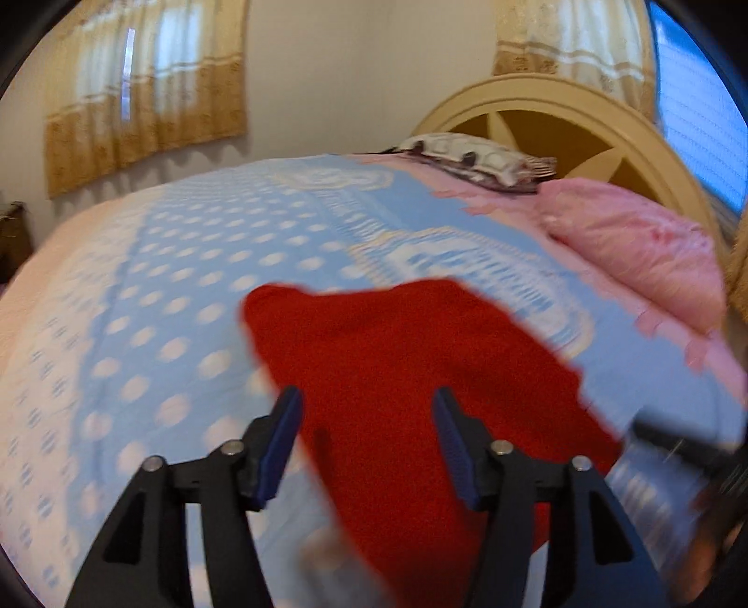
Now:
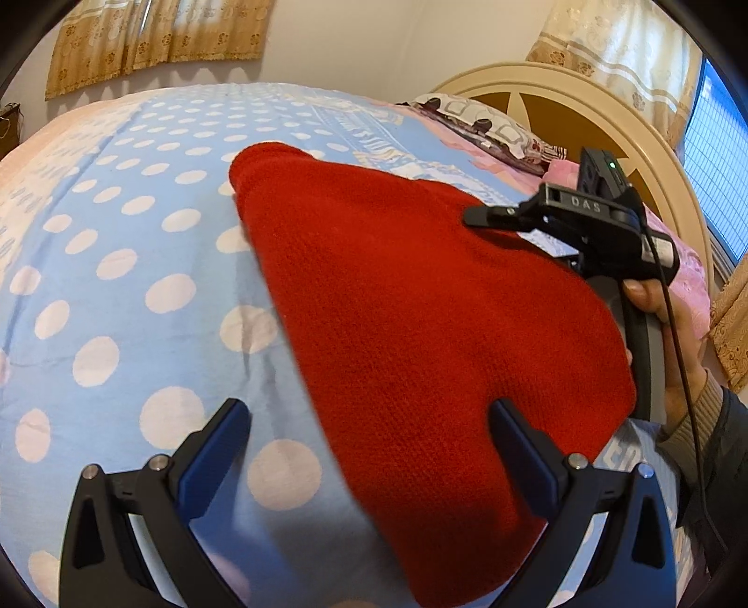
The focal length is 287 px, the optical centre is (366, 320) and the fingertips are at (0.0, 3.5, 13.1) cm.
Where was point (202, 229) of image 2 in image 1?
[235, 371]
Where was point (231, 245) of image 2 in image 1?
[260, 387]
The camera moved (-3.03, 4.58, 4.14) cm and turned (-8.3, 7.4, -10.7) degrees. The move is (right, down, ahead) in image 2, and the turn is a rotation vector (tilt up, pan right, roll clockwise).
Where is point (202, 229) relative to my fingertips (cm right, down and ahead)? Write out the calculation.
Same point in image 1: (235, 371)
Lens distortion: too large to triangulate
Depth ≈ 14.9 cm
Right of the camera ≈ -10.1 cm
Down from the camera ≈ -5.6 cm
From the fingertips = (right, down, depth) − fingertips = (-10.1, -5.6, 14.9) − (0.0, 3.5, 13.1) = (-10.1, -9.1, 1.8) cm
Between the fingers? no
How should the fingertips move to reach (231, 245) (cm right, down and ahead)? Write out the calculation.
Same point in image 1: (260, 387)
Lens distortion: too large to triangulate
Depth ≈ 14.8 cm
Right of the camera ≈ -7.8 cm
Down from the camera ≈ -4.3 cm
From the fingertips = (right, down, depth) − fingertips = (-7.8, -4.3, 14.8) − (0.0, 3.5, 13.1) = (-7.8, -7.8, 1.7) cm
Between the fingers? no
